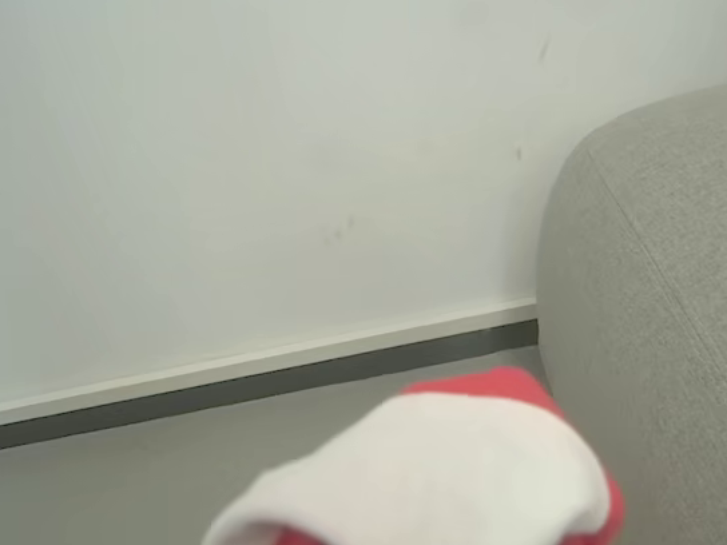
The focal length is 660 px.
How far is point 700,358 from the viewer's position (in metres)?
0.319

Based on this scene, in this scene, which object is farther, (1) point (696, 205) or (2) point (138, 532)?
(2) point (138, 532)

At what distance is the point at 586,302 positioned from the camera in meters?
0.448

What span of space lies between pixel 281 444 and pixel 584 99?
504mm

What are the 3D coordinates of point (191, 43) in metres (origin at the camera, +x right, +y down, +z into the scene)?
(-0.144, -0.194, 0.633)

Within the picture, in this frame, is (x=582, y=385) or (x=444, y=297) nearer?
(x=582, y=385)

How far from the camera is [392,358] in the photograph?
31.80 inches

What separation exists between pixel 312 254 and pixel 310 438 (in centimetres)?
21.7

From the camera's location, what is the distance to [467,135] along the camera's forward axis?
673 mm

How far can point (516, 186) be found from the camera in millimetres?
699

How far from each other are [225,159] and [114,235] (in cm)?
14.7

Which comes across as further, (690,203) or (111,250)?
(111,250)

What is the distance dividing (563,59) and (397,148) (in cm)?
17.8

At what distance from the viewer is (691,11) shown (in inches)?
23.99

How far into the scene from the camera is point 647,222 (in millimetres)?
411

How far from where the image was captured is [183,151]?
0.683m

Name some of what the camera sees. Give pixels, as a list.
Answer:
- clothing (414, 509)

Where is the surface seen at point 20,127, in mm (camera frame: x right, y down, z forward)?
(-307, -127, 672)
